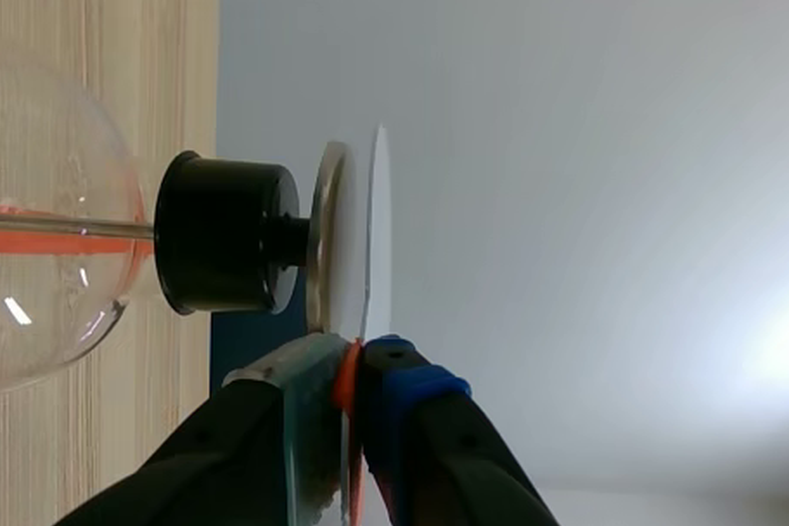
1. In the real world, how wide is the black stopper in metres? Format: JSON
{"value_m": 0.034}
2. What's the camera's distance to the metal cap in metres? Format: JSON
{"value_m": 0.151}
